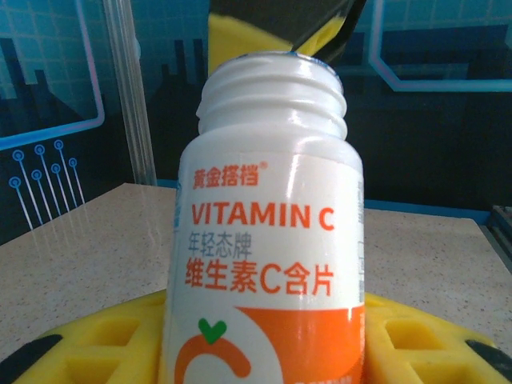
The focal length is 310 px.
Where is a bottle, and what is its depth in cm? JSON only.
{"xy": [266, 303], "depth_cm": 4.9}
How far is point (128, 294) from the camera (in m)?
0.365
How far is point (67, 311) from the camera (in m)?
0.341
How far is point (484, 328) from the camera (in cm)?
30.3
